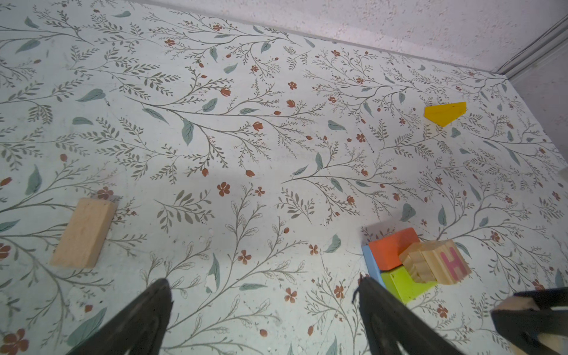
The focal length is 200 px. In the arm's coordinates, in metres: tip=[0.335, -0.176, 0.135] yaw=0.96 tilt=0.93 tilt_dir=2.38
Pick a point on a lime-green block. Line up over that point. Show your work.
Lime-green block: at (401, 285)
Where the gripper would land: (240, 285)
Error right in the picture: about 0.170 m
Error up in the picture: about -0.002 m
Picture right, in the arm's axes = (cos(yaw), sin(yaw)) = (cos(0.96), sin(0.96)) = (0.574, 0.819)
Picture up, in the arm's axes = (-sin(yaw), cos(yaw)) = (-0.819, 0.574)
Move = error right * picture right + error up * picture up = 0.170 * (0.574, 0.819) + (-0.002) * (-0.819, 0.574) = (0.099, 0.138) m
New position = tip + move = (0.335, -0.176) + (0.099, 0.138) = (0.434, -0.038) m
Length of the move = sqrt(0.099^2 + 0.138^2) = 0.170 m
Already lined up (within 0.02 m)? 0.170 >= 0.02, so no
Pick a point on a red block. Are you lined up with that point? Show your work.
Red block: at (387, 248)
Where the gripper would land: (240, 285)
Error right in the picture: about 0.164 m
Error up in the picture: about 0.033 m
Picture right, in the arm's axes = (cos(yaw), sin(yaw)) = (cos(0.96), sin(0.96)) = (0.574, 0.819)
Picture up, in the arm's axes = (-sin(yaw), cos(yaw)) = (-0.819, 0.574)
Move = error right * picture right + error up * picture up = 0.164 * (0.574, 0.819) + 0.033 * (-0.819, 0.574) = (0.067, 0.153) m
New position = tip + move = (0.335, -0.176) + (0.067, 0.153) = (0.402, -0.023) m
Length of the move = sqrt(0.067^2 + 0.153^2) = 0.167 m
Lined up (within 0.02 m)? 0.167 >= 0.02, so no
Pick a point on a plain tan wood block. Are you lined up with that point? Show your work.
Plain tan wood block: at (77, 250)
Where the gripper would land: (240, 285)
Error right in the picture: about -0.151 m
Error up in the picture: about 0.027 m
Picture right, in the arm's axes = (cos(yaw), sin(yaw)) = (cos(0.96), sin(0.96)) = (0.574, 0.819)
Picture up, in the arm's axes = (-sin(yaw), cos(yaw)) = (-0.819, 0.574)
Move = error right * picture right + error up * picture up = -0.151 * (0.574, 0.819) + 0.027 * (-0.819, 0.574) = (-0.109, -0.108) m
New position = tip + move = (0.335, -0.176) + (-0.109, -0.108) = (0.226, -0.284) m
Length of the move = sqrt((-0.109)^2 + (-0.108)^2) = 0.153 m
Lined up (within 0.02 m)? 0.153 >= 0.02, so no
